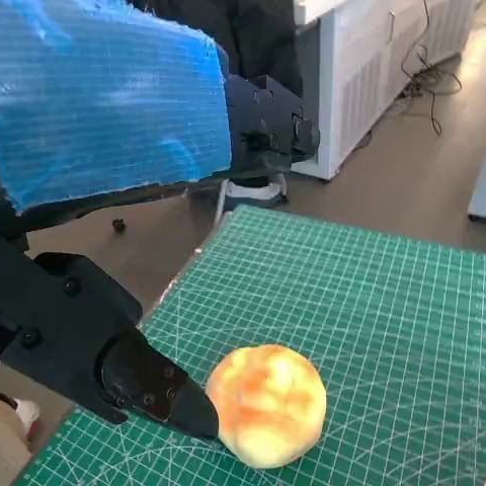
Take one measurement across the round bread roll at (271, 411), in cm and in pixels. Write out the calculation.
Actual size ≈ 7.4 cm
Edges: (252, 346), (287, 464)
Size in pixels = √((287 - 252)² + (464 - 346)²) = 123 px
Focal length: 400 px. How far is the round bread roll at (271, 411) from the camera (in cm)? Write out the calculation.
Distance from the camera = focal length × actual size / size in pixels = 400 × 7.4 / 123 = 24.1 cm
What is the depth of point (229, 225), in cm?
45.1
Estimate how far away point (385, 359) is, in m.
0.302
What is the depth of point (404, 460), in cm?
24.9
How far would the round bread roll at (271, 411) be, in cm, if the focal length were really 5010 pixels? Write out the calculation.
Distance from the camera = focal length × actual size / size in pixels = 5010 × 7.4 / 123 = 301.4 cm
